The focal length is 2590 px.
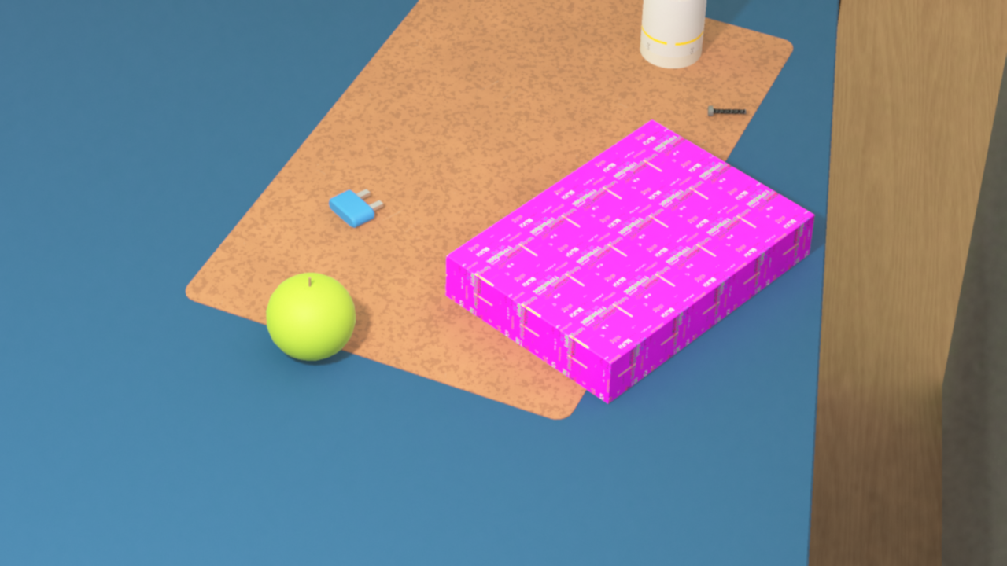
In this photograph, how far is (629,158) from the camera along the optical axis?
2.594 m

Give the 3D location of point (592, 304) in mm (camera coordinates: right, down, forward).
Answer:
(83, 20, 2430)

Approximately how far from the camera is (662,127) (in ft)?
8.636

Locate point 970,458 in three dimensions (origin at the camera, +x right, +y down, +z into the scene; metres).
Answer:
(0.552, 0.208, 3.059)

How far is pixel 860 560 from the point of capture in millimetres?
3262

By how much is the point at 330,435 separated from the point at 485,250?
0.250m

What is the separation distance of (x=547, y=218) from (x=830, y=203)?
1.334m

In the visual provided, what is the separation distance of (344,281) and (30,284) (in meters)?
0.304

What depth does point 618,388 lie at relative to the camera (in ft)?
7.897

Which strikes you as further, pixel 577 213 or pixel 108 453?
pixel 577 213

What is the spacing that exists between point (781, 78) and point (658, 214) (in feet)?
1.098

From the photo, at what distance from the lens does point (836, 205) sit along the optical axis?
378.0cm

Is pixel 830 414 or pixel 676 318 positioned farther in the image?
pixel 830 414

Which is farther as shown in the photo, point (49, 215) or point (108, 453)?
point (49, 215)

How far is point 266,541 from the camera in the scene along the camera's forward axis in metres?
2.269

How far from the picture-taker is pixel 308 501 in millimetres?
2306

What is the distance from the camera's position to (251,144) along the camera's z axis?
8.795ft
